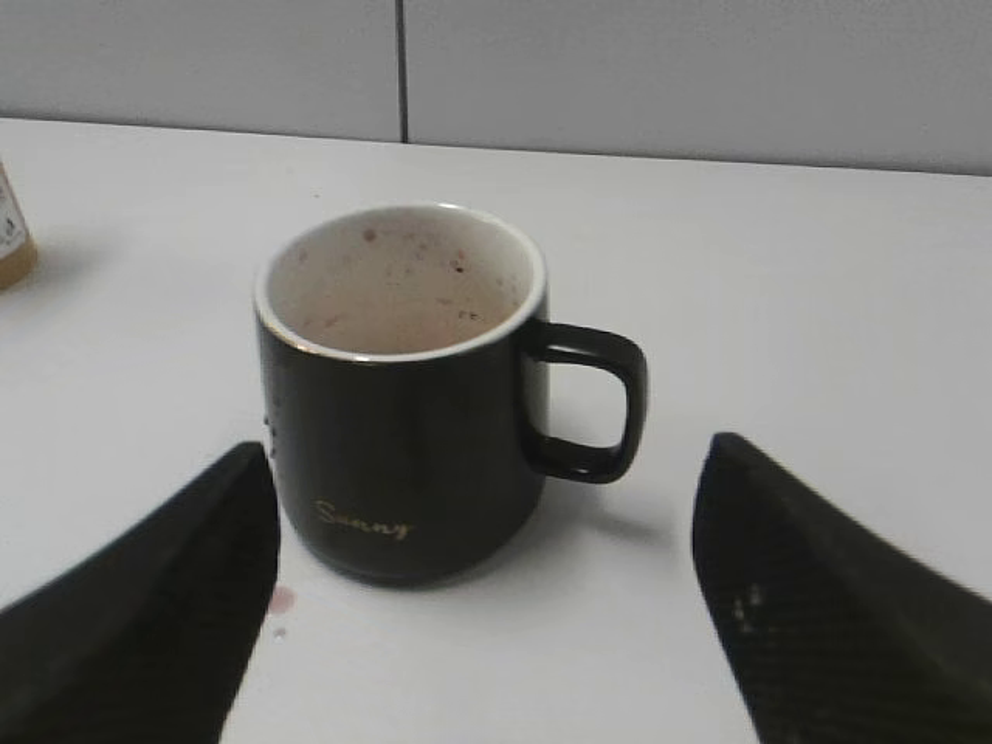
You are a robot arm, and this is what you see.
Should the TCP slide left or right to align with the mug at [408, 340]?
Looks like left.
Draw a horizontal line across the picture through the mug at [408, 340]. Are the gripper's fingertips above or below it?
The gripper's fingertips appear below the mug at [408, 340] in the picture.
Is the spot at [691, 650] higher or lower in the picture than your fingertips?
In the picture, the spot at [691, 650] appears lower than the fingertips.
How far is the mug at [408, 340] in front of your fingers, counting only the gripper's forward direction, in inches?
6 inches from the fingertips.
